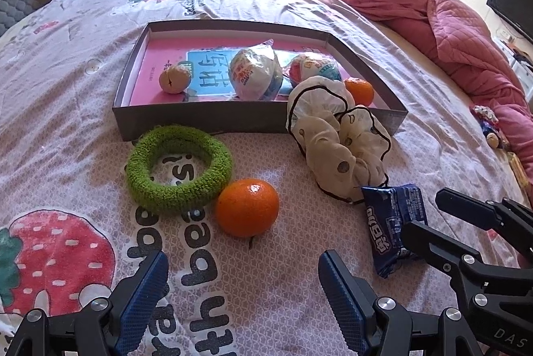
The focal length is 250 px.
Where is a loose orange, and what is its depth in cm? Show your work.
Position in the image: (248, 207)
Edges: (232, 237), (261, 179)
Apparent size = sqrt((261 - 232)^2 + (237 - 179)^2) = 65 px
Actual size: about 3.8 cm
Distance = focal length * actual size / apparent size = 250 * 3.8 / 65 = 14.6 cm
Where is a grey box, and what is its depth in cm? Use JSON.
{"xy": [262, 121], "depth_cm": 20.7}
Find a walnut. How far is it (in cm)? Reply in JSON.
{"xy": [174, 79], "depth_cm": 21.2}
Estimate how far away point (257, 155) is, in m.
0.198
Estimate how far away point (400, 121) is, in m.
0.240
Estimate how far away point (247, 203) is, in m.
0.140
